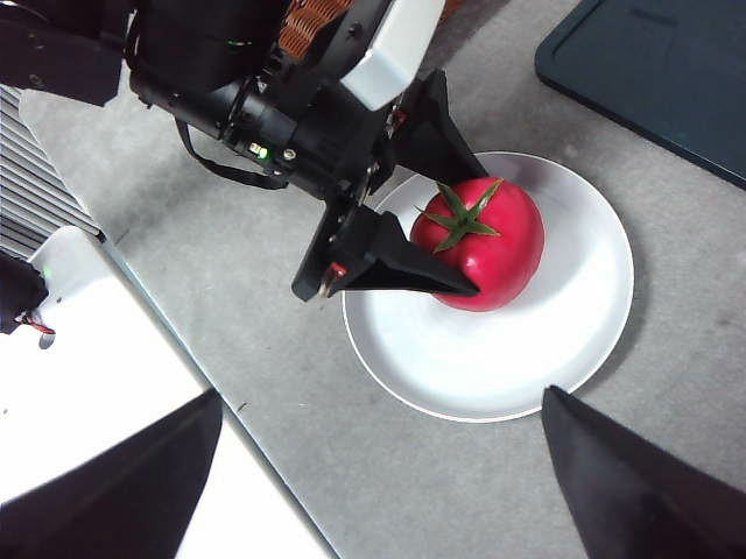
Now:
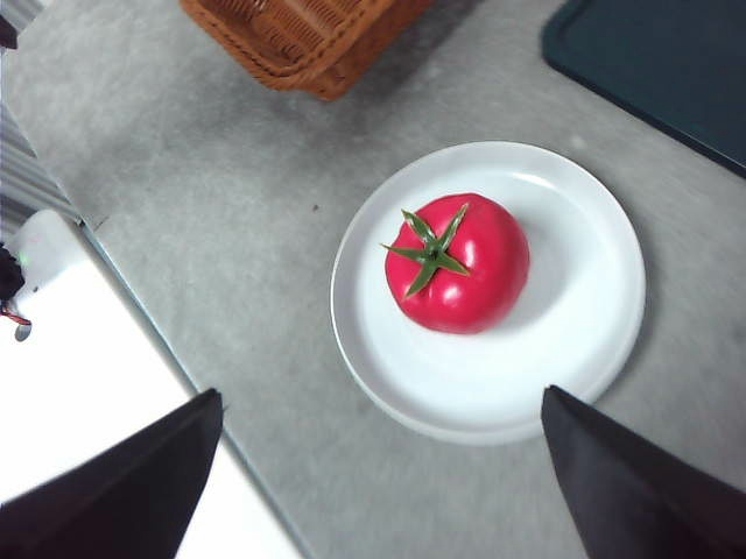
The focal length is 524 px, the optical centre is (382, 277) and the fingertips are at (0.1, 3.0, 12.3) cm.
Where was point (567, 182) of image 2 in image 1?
[564, 187]
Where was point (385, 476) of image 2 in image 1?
[396, 461]
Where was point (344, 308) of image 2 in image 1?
[355, 303]
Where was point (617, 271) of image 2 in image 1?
[611, 265]
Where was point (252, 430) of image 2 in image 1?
[269, 424]
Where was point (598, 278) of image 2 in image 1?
[594, 272]
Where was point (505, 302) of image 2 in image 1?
[521, 277]
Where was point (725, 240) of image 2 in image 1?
[710, 236]
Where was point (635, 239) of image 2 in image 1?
[626, 236]
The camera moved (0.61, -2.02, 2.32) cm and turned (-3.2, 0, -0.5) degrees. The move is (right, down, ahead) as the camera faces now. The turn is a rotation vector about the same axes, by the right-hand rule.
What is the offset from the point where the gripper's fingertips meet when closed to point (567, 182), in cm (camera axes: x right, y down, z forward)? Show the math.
Match in image 1: (564, 187)
Lens distortion: small
With the camera's turn undone = (564, 187) rotated by (3.2, 0, 0.5) degrees = (567, 158)
Shift in y = 158 − 182 = -24 px
Pixels from centre = 158 − 277 = -119 px
Depth = (focal length × move down − pixels from centre × move ahead) ÷ shift = (524 × (-2.02) − (-119) × 2.32) ÷ (-24) = (-1058.48 − (-276.08)) ÷ (-24) = -782.4 ÷ (-24) = 32.6 cm
Right of the camera = (x − centre x) × depth ÷ focal length = (567 − 382) × 32.6 ÷ 524 = 11.5 cm
Down from the camera = (y − centre y) × depth ÷ focal length = (182 − 277) × 32.6 ÷ 524 = -5.9 cm
Offset = (right, down, depth) − fingertips = (11.5, -5.9, 32.6) − (0.1, 3.0, 12.3) = (11.4, -8.9, 20.3) cm
Is that point where the fingertips would close? no
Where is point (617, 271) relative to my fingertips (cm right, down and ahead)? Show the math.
Match in image 1: (611, 265)
Lens distortion: small
With the camera's turn undone = (611, 265) rotated by (3.2, 0, 0.5) degrees = (612, 238)
Shift in y = 238 − 271 = -33 px
Pixels from centre = 238 − 277 = -39 px
Depth = (focal length × move down − pixels from centre × move ahead) ÷ shift = (524 × (-2.02) − (-39) × 2.32) ÷ (-33) = (-1058.48 − (-90.48)) ÷ (-33) = -968 ÷ (-33) = 29.3 cm
Right of the camera = (x − centre x) × depth ÷ focal length = (617 − 382) × 29.3 ÷ 524 = 13.1 cm
Down from the camera = (y − centre y) × depth ÷ focal length = (271 − 277) × 29.3 ÷ 524 = -0.3 cm
Offset = (right, down, depth) − fingertips = (13.1, -0.3, 29.3) − (0.1, 3.0, 12.3) = (13.0, -3.3, 17.0) cm
Is that point where the fingertips would close? no
